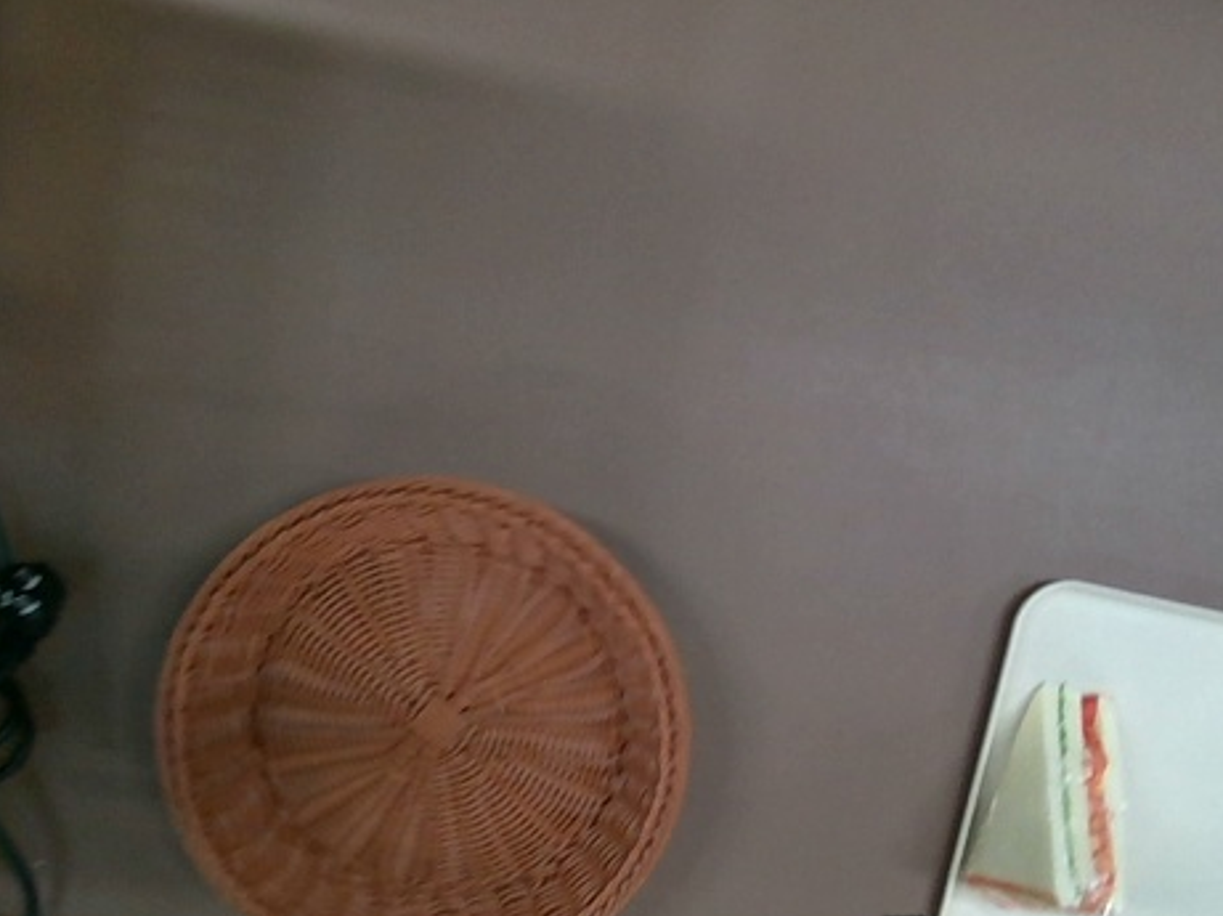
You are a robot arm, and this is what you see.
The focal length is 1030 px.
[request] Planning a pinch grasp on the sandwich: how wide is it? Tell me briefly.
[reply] 75mm or so.
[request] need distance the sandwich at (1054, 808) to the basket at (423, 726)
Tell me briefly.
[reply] Roughly 385mm.
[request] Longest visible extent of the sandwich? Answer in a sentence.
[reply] I'd guess 135mm.
